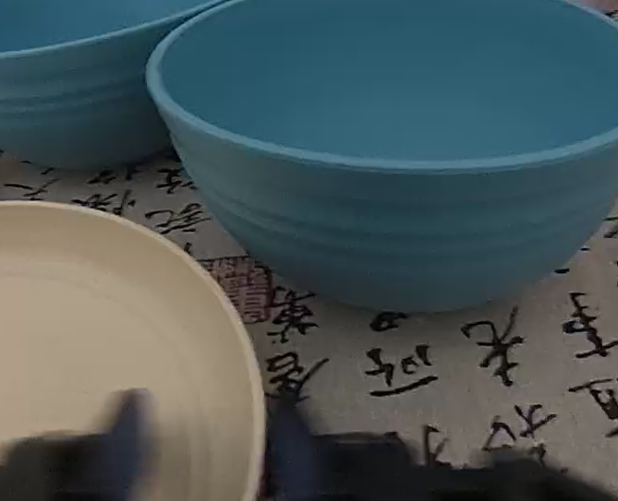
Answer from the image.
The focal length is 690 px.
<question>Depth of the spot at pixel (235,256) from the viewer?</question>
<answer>Roughly 23.8 cm.</answer>
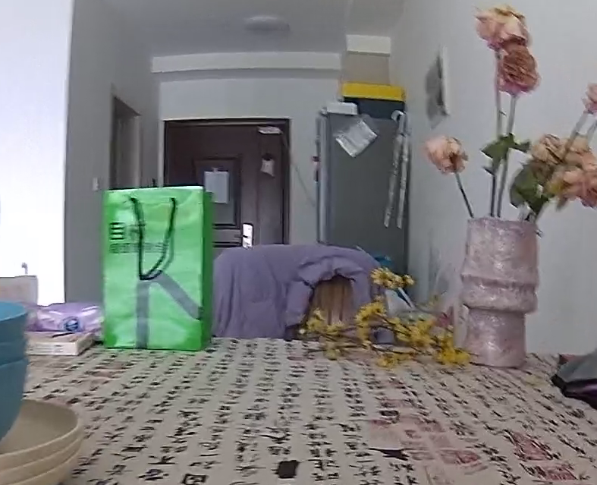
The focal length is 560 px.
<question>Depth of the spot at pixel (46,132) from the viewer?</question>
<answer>Roughly 312.3 cm.</answer>
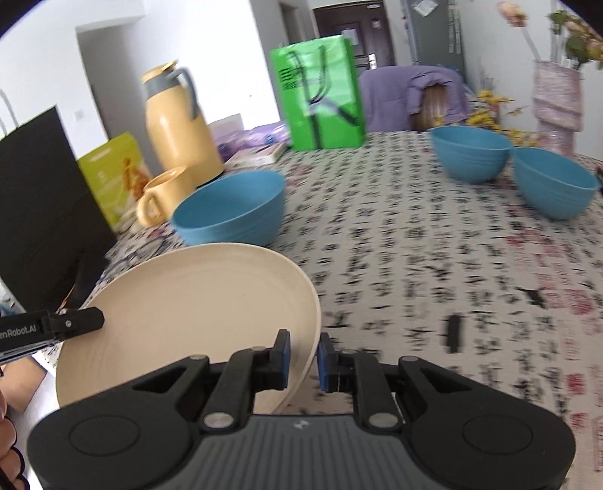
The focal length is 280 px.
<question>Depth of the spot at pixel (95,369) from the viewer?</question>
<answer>Roughly 15.8 cm.</answer>
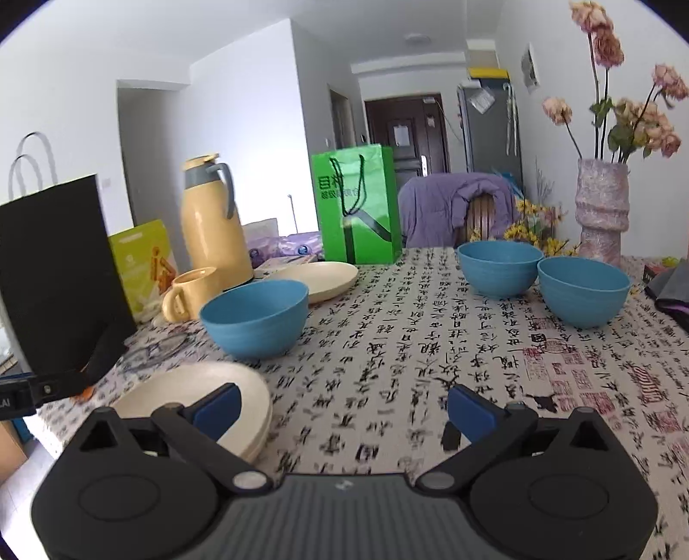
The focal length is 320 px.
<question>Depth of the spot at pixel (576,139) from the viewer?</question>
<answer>Roughly 121.8 cm.</answer>
